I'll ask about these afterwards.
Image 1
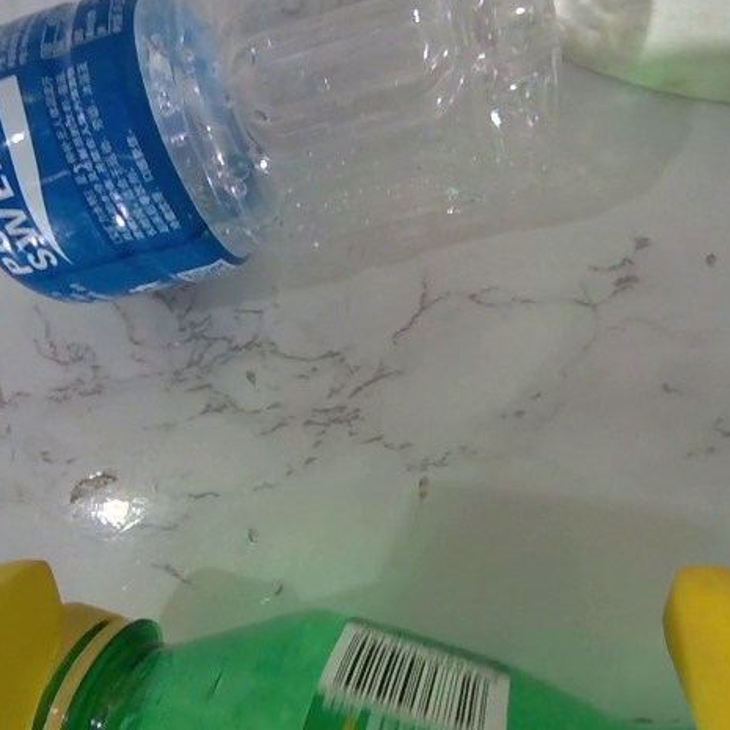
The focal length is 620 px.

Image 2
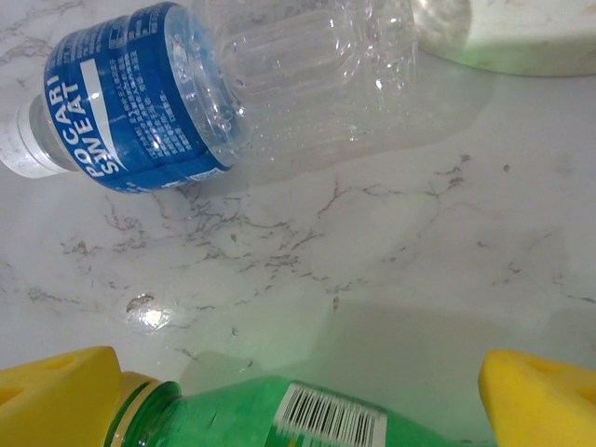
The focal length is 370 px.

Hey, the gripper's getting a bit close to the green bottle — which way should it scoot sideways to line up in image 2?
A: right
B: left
B
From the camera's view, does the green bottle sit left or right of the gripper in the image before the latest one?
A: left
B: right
A
